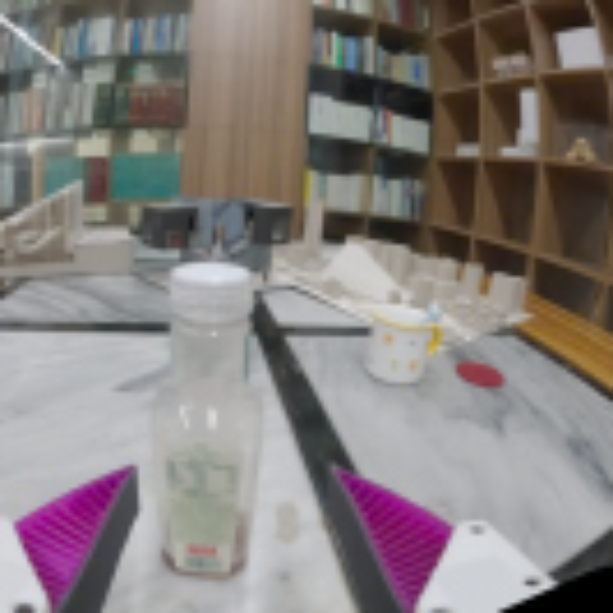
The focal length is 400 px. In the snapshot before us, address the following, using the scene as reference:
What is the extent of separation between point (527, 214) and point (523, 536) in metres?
2.539

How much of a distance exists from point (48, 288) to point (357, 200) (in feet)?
7.097

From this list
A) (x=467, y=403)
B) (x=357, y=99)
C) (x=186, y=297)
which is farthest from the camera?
(x=357, y=99)

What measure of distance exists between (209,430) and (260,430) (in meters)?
0.034

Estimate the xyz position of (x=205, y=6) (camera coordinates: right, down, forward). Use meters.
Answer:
(-0.539, -1.925, 1.976)

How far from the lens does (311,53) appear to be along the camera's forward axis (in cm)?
226.7

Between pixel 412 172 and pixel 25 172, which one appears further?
pixel 412 172

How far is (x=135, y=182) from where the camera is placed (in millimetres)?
2231

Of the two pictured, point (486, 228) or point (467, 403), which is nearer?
point (467, 403)

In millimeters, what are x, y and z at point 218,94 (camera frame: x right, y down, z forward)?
(-486, -1312, 2196)

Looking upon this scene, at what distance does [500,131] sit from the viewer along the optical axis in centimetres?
217.3

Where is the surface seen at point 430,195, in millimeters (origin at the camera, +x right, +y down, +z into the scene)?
(934, -803, 2790)

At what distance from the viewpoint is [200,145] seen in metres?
2.267

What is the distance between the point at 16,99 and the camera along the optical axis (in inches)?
71.79

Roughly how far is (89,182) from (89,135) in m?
0.305

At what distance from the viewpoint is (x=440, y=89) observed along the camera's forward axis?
8.217ft

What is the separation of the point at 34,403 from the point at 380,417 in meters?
0.413

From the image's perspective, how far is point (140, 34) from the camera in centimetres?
194.0

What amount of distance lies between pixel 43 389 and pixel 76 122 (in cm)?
231.2

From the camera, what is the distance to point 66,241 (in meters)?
0.917

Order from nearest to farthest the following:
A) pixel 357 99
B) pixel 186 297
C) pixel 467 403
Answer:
pixel 186 297
pixel 467 403
pixel 357 99

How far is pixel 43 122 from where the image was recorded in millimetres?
1944
